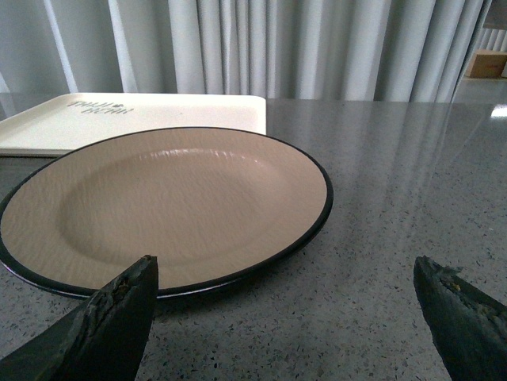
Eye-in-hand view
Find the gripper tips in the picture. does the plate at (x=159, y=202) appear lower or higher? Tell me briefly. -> In the picture, the plate at (x=159, y=202) appears higher than the gripper tips.
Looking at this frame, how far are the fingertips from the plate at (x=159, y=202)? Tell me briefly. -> 0.18 meters.
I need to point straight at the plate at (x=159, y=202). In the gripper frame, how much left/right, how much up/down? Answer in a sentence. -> Move the gripper 0.09 meters to the left and 0.07 meters down.
